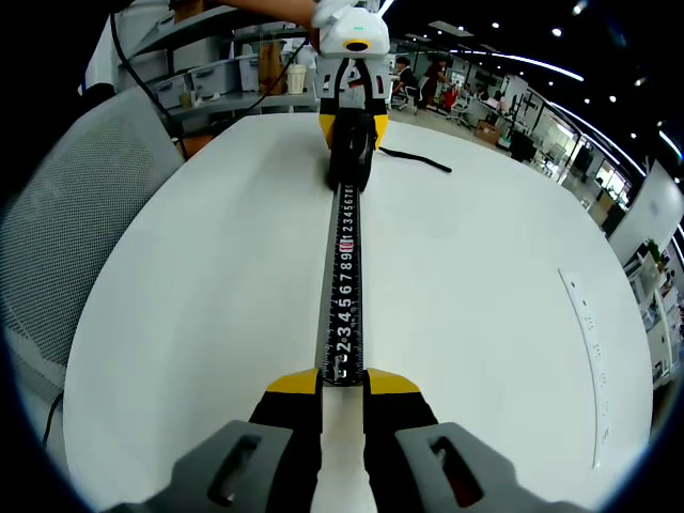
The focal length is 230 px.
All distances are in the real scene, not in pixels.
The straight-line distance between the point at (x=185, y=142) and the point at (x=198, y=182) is 73 cm.
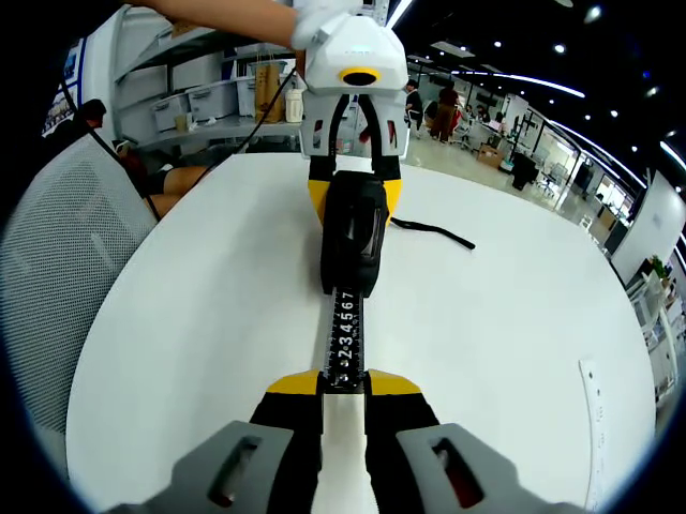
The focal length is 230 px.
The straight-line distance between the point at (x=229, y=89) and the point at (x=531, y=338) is 150 cm.
